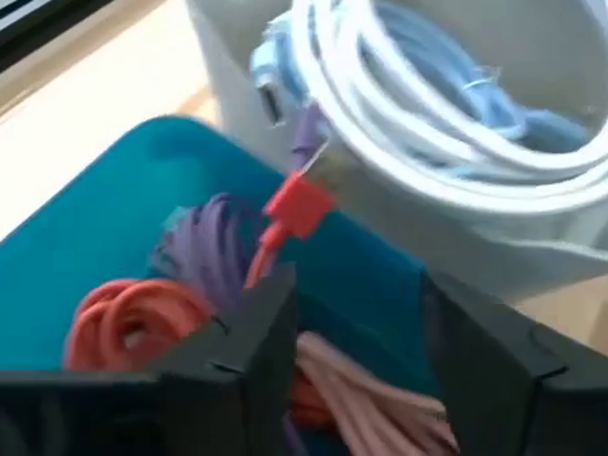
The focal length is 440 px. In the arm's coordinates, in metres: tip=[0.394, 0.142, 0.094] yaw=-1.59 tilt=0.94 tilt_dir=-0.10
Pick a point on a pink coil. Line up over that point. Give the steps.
Pink coil: pixel (339, 373)
Where the gripper would land: (334, 355)
Offset right in the picture: about 0.002 m
Offset up in the picture: about -0.007 m
Picture right, in the arm's axes = (cos(yaw), sin(yaw)) = (cos(-1.59), sin(-1.59)) = (-0.019, -1.000)
Picture up, in the arm's axes = (-sin(yaw), cos(yaw)) = (1.000, -0.019)
Move = offset right * picture right + offset up * picture up = 0.002 * (-0.019, -1.000) + (-0.007) * (1.000, -0.019) = (-0.007, -0.002) m
Target = tip + move = (0.394, 0.142) + (-0.007, -0.002) = (0.387, 0.140) m
Length of the move = sqrt((-0.007)^2 + (-0.002)^2) = 0.007 m
Lined up before the move (within 0.02 m)? 0.007 < 0.02, so yes
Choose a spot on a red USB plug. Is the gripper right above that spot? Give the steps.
Red USB plug: pixel (297, 201)
Where the gripper would land: (334, 355)
Offset right in the picture: about -0.017 m
Offset up in the picture: about 0.031 m
Picture right, in the arm's axes = (cos(yaw), sin(yaw)) = (cos(-1.59), sin(-1.59)) = (-0.019, -1.000)
Picture up, in the arm's axes = (-sin(yaw), cos(yaw)) = (1.000, -0.019)
Move = offset right * picture right + offset up * picture up = -0.017 * (-0.019, -1.000) + 0.031 * (1.000, -0.019) = (0.031, 0.016) m
Target = tip + move = (0.394, 0.142) + (0.031, 0.016) = (0.425, 0.158) m
Length of the move = sqrt(0.031^2 + 0.016^2) = 0.035 m
Lined up (within 0.02 m)? 0.035 >= 0.02, so no
